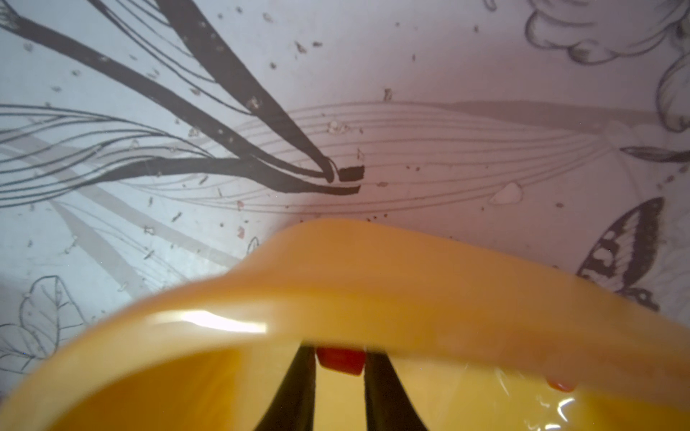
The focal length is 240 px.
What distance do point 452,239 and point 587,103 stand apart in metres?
0.057

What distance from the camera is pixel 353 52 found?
3.02 inches

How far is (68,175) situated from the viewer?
9.0 cm

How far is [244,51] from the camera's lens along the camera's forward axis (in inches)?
3.06

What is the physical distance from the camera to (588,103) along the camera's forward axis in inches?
3.05

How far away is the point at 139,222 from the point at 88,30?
60 mm

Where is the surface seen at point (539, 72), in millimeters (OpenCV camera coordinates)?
(63, -41, 76)

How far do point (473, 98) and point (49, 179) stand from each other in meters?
0.153

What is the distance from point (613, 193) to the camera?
0.084 meters

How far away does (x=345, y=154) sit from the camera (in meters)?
0.084

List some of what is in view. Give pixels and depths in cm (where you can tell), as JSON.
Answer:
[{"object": "red sleeve", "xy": [339, 361], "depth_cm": 9.1}, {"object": "yellow tray", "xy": [335, 284]}]

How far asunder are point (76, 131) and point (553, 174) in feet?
0.547

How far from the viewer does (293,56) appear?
0.078 m

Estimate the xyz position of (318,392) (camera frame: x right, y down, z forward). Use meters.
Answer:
(-0.009, 0.075, 0.107)

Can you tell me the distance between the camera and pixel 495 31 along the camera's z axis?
74mm
